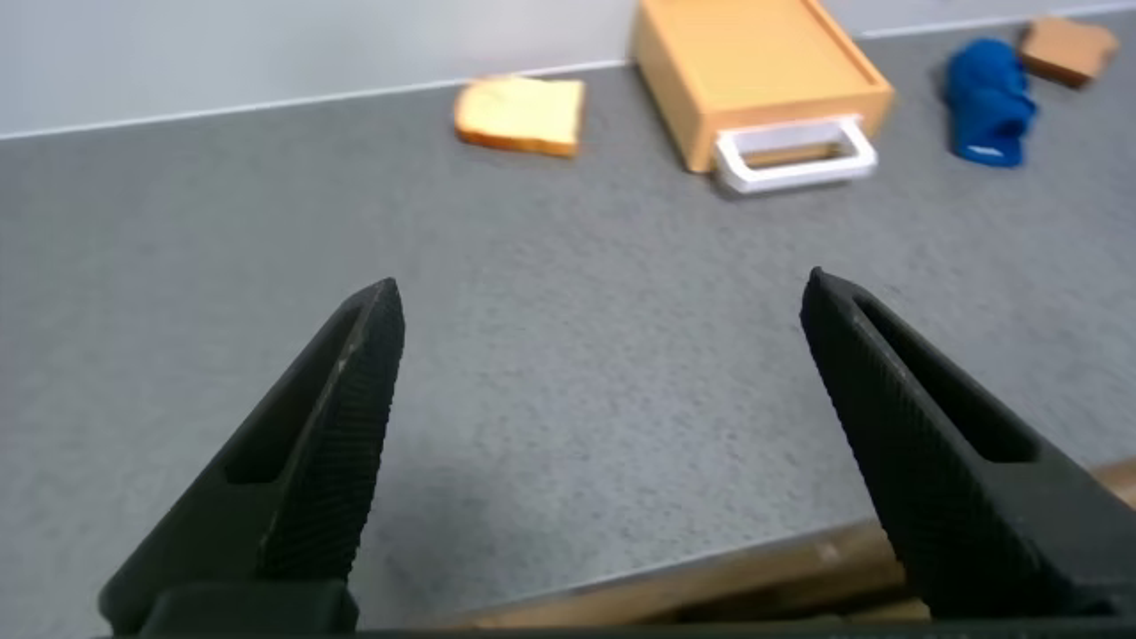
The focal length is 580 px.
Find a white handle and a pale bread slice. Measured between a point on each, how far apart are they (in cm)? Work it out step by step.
White handle: at (835, 130), depth ≈ 56.6 cm
Pale bread slice: at (519, 112), depth ≈ 60.5 cm
Difference in the image plane ≈ 31.8 cm
Depth difference = 60.5 − 56.6 = 3.9 cm
Straight-line distance = √(difference in the image plane² + depth difference²) = √(31.8² + 3.9²) = 32.0 cm
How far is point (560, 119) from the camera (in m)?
0.600
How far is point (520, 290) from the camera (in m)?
0.504
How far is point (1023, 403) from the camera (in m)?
0.451
